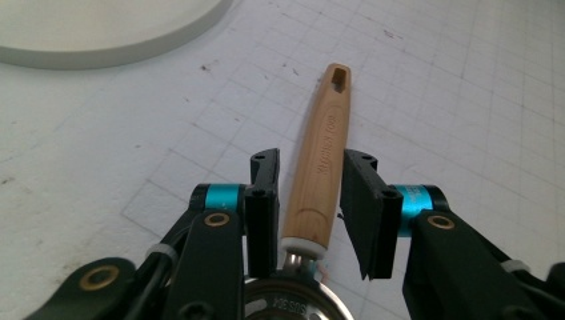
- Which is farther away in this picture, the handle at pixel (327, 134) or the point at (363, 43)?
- Of the handle at pixel (327, 134) and the point at (363, 43), the camera is farther from the point at (363, 43).
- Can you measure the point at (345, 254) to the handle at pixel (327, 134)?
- Between the point at (345, 254) and the handle at pixel (327, 134), the distance is 0.063 meters.
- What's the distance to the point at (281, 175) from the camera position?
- Looking through the camera, the point at (281, 175) is about 0.157 meters away.
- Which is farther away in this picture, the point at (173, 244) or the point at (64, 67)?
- Of the point at (173, 244) and the point at (64, 67), the camera is farther from the point at (64, 67).
